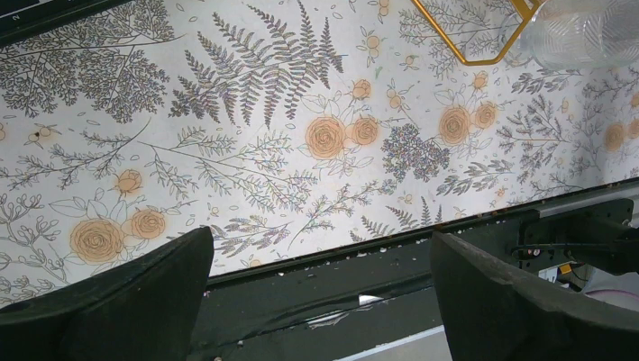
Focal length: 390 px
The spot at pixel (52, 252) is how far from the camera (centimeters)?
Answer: 31.1 cm
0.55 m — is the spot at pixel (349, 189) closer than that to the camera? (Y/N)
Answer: Y
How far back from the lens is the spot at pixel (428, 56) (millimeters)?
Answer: 386 mm
